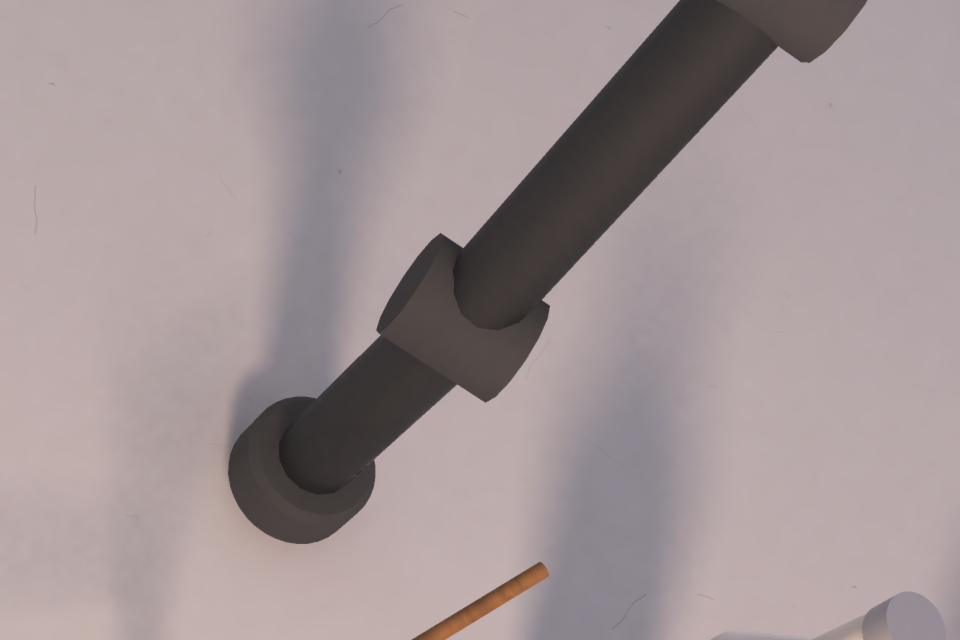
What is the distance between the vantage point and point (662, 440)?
1.313 m

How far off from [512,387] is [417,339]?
0.906ft

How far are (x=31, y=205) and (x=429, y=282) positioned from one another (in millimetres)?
283

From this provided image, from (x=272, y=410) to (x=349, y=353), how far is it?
0.298ft

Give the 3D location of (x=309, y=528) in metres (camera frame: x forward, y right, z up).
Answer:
(1.148, -0.086, -0.105)

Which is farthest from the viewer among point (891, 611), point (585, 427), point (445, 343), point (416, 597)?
point (585, 427)

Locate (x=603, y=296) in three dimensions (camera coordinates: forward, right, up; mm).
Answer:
(1339, 72, 14)

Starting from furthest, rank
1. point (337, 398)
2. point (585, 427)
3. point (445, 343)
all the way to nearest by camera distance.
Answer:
point (585, 427)
point (337, 398)
point (445, 343)

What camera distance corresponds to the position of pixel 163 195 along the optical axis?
1225mm

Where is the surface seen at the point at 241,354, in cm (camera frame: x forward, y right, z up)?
(120.4, -12.6, -1.8)

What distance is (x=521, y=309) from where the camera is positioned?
99.7 centimetres

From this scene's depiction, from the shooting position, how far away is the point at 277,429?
1.152 metres

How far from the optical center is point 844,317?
142.4 centimetres

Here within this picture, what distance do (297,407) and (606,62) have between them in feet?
1.226

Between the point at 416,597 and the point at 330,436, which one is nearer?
the point at 330,436

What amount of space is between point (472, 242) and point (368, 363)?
0.326 feet

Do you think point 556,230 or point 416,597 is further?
point 416,597

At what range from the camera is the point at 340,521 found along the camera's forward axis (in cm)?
115.0

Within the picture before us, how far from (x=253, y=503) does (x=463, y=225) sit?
0.802 ft

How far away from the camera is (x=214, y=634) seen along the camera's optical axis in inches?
44.31

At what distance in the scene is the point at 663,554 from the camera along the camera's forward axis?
4.190 ft

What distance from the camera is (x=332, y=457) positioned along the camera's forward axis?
1.113 meters
